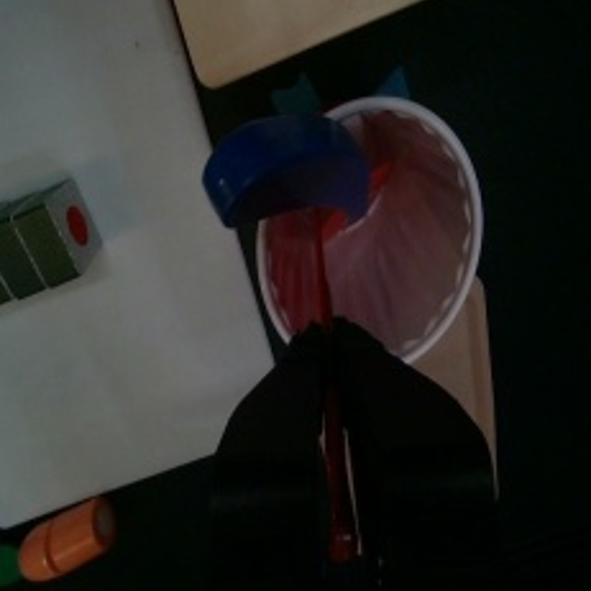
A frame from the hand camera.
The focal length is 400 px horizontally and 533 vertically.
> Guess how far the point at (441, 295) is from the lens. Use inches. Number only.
8.0
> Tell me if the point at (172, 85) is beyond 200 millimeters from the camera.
Yes.
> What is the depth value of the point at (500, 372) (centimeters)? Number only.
35.7
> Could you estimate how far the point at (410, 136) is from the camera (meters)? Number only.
0.196
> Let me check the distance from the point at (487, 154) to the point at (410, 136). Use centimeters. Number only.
12.2
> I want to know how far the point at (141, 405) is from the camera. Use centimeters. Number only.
34.1
